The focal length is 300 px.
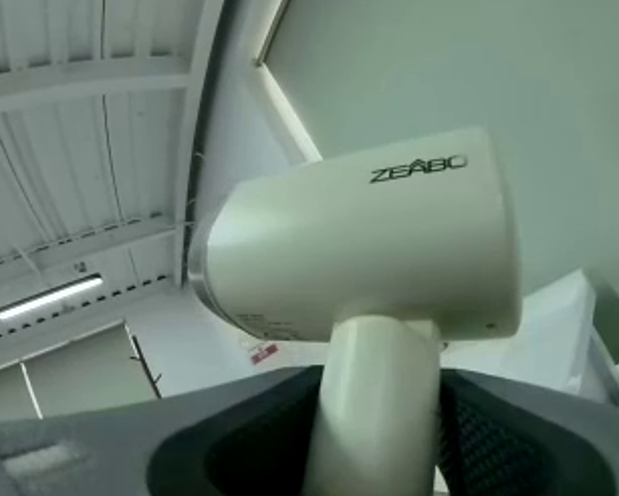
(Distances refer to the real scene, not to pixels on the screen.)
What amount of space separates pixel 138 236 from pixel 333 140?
2.756m

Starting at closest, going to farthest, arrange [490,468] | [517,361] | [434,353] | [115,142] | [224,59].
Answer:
[490,468], [434,353], [517,361], [224,59], [115,142]

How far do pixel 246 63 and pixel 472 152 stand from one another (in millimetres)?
1945

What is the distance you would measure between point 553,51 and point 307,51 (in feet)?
3.696

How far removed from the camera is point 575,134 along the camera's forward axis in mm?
571

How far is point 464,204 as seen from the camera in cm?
7.1

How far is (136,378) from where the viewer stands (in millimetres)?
4379

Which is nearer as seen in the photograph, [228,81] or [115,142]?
[228,81]

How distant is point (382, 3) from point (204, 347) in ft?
14.862

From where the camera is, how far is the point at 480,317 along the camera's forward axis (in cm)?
7.7

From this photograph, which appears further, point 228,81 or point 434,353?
point 228,81

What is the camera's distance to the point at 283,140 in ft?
4.867

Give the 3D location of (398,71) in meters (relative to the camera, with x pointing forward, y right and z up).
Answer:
(0.973, 0.300, 0.649)

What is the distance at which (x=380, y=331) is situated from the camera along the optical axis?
3.35 inches

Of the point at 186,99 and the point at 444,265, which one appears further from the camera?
the point at 186,99

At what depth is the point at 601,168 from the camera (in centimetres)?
54.0

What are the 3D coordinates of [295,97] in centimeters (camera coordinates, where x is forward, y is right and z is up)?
(152.3, -10.0, 78.7)

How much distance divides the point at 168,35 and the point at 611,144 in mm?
2238

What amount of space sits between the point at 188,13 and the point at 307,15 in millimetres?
798

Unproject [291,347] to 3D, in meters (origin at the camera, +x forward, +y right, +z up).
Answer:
(2.232, -0.147, -0.727)

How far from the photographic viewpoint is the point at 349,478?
0.074m

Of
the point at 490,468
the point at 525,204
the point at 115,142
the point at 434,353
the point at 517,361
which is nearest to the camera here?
the point at 490,468

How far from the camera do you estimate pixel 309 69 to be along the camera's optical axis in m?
1.366
